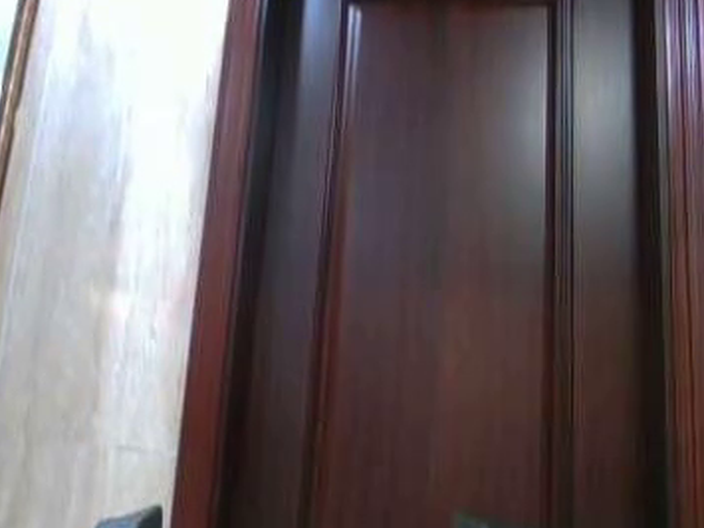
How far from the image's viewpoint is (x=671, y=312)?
100.9cm

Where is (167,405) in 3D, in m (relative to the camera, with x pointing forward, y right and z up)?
(1.067, -0.320, -0.182)

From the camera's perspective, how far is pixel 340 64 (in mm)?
1297

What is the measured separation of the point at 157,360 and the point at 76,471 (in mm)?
202

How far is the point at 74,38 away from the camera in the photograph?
4.193 feet

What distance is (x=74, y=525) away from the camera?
102.3 centimetres

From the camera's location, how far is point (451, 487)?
42.13 inches

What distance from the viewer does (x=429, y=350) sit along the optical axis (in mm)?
1132

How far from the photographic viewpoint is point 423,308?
1.152m

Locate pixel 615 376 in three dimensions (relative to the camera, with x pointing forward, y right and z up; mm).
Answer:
(1086, 420, -137)

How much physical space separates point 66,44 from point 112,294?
1.421 feet

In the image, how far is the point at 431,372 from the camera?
1.122m

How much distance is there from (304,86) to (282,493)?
0.597m

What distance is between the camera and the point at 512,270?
1153 millimetres

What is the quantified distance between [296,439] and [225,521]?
0.164 m

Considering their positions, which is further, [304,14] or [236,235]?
[304,14]

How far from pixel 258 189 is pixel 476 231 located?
399mm

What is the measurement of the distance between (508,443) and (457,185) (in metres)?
0.357

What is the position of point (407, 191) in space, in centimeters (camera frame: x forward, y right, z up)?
(121.2, 9.6, 9.9)

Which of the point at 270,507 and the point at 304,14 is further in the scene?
the point at 304,14
